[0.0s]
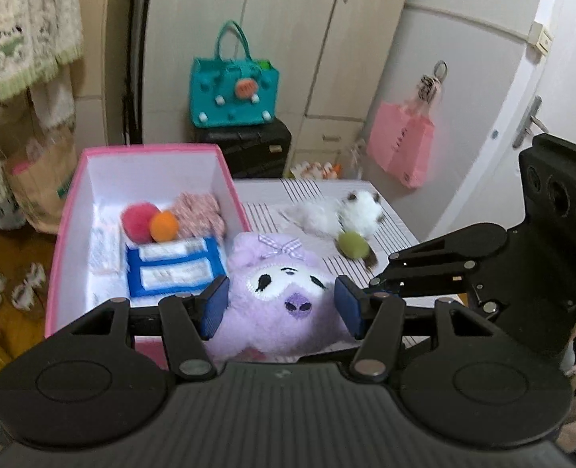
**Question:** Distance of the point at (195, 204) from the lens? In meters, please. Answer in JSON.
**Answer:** {"answer_m": 0.429}

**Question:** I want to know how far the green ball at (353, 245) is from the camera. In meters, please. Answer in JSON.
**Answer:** {"answer_m": 0.468}

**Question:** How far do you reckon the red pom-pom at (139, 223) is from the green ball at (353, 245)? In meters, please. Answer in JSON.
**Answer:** {"answer_m": 0.324}

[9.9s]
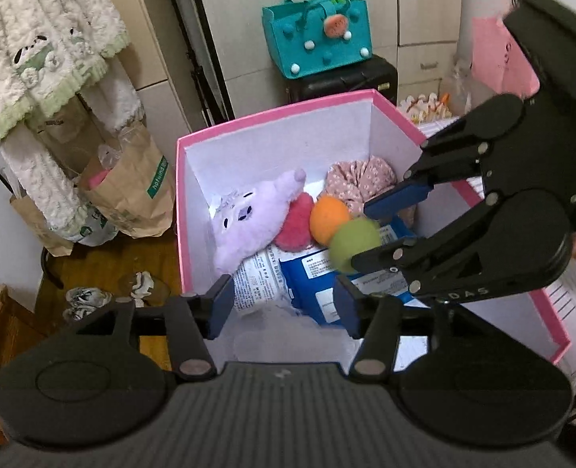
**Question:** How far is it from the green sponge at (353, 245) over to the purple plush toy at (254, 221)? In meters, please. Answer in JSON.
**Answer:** {"answer_m": 0.083}

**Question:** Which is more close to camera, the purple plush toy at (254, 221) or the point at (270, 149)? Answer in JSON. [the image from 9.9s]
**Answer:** {"answer": "purple plush toy at (254, 221)"}

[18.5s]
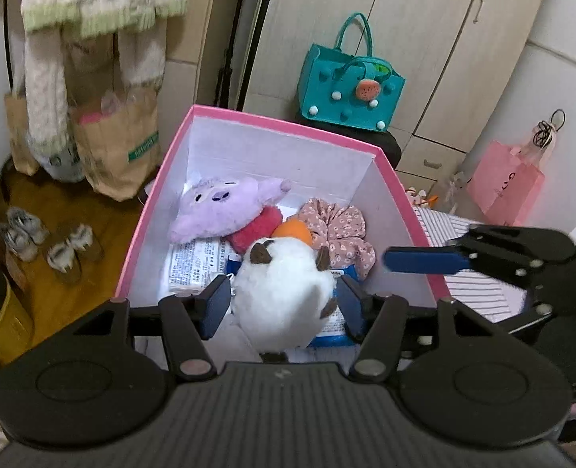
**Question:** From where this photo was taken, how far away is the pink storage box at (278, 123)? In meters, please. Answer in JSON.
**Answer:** {"answer_m": 0.279}

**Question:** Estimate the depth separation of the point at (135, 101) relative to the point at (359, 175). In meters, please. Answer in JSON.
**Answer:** {"answer_m": 0.484}

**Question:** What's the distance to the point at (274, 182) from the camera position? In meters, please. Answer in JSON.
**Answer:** {"answer_m": 0.250}

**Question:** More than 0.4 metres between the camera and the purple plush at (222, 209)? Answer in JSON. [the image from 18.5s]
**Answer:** {"answer": false}

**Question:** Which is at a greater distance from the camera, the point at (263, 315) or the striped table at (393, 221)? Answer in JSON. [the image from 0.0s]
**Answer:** {"answer": "striped table at (393, 221)"}

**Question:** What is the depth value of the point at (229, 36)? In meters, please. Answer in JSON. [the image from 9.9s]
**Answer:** {"answer_m": 0.765}

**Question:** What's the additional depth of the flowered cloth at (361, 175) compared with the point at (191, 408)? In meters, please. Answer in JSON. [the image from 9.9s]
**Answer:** {"answer_m": 0.255}

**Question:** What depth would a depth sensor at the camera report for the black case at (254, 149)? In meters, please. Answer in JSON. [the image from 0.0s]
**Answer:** {"answer_m": 1.020}

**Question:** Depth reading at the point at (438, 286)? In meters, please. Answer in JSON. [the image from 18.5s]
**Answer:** {"answer_m": 0.196}

